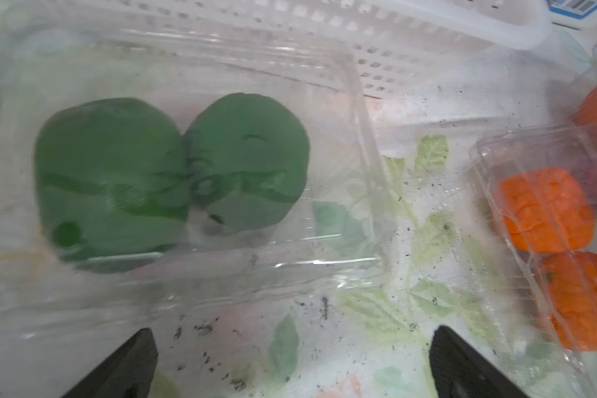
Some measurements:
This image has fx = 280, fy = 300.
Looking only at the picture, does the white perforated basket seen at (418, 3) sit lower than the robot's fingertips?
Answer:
no
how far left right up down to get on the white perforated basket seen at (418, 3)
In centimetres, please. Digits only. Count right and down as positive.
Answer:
(5.6, -10.0)
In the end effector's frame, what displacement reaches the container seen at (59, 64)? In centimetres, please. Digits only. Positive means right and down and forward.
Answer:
(-15.3, -7.2, 13.3)
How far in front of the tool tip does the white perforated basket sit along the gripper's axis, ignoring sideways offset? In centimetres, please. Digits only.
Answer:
8.9
